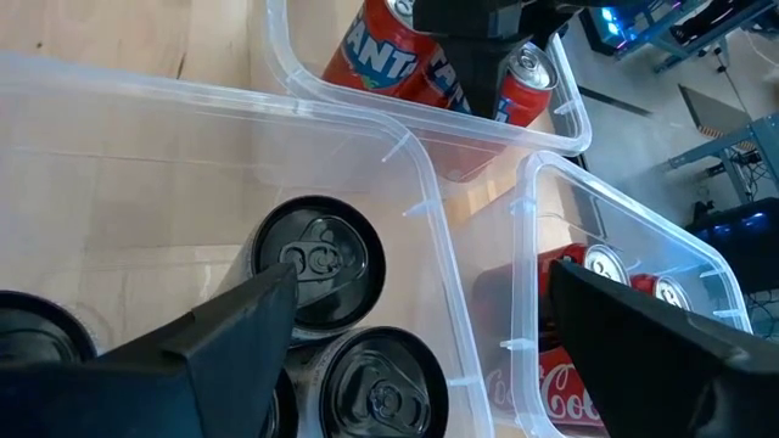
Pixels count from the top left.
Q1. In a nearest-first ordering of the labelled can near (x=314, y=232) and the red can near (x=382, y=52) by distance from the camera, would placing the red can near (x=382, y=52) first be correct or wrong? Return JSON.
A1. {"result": "wrong"}

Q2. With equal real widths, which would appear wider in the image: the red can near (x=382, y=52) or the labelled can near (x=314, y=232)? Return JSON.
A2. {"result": "the labelled can"}

